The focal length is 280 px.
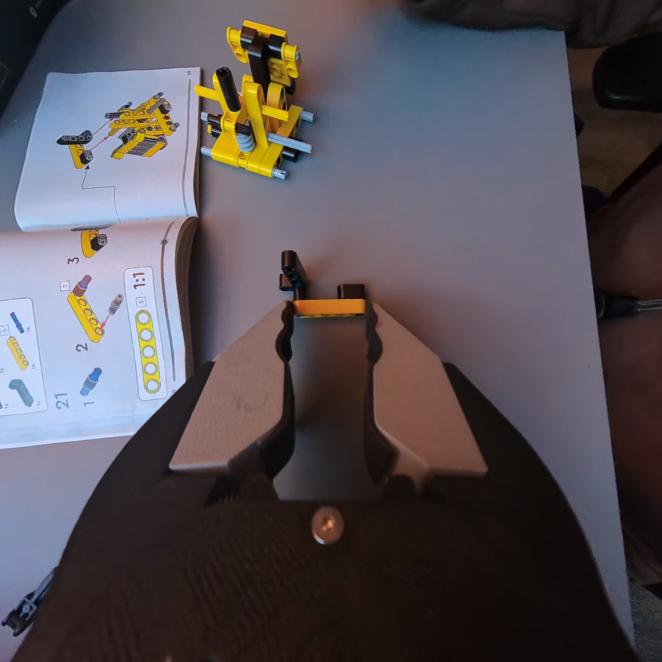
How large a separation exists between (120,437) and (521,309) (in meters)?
0.223

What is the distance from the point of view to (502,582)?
4.3 cm

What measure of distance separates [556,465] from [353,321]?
4.92 inches

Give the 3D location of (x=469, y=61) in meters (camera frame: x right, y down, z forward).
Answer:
(0.101, -0.195, 0.201)

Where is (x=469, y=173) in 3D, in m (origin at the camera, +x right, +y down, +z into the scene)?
(0.090, -0.102, 0.179)

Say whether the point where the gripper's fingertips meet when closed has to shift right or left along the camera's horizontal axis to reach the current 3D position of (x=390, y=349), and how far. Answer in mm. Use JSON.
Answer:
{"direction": "right", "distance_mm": 22}

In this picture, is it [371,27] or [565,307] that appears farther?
[371,27]

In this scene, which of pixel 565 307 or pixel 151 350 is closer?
pixel 151 350

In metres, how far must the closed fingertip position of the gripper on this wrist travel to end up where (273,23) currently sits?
0.224

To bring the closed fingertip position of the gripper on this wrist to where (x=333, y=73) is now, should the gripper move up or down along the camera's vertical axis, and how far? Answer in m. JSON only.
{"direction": "up", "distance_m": 0.166}

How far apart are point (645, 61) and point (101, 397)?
52.3 cm

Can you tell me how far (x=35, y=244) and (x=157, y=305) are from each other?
71 millimetres

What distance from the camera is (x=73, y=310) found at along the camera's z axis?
131mm

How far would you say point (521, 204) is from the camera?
174 mm

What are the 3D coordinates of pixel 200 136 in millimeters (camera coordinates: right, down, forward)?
(-85, -127, 181)

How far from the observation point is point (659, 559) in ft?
0.694

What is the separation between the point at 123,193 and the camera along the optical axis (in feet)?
0.537

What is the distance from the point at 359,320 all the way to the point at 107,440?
0.459ft

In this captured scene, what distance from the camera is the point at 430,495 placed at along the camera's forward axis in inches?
2.50

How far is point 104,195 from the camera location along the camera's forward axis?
0.163 m

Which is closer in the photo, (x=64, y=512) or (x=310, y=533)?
(x=310, y=533)

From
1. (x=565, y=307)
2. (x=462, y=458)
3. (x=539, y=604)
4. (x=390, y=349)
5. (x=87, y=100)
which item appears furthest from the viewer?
(x=87, y=100)

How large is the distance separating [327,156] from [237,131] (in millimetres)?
57

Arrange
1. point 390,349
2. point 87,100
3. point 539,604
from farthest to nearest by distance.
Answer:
point 87,100
point 390,349
point 539,604

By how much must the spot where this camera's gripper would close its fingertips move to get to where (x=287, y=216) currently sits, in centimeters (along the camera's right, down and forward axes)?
(-2.7, -5.5, 1.7)

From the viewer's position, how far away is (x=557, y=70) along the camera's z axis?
0.658 ft

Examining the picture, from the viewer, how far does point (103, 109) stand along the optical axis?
0.600ft
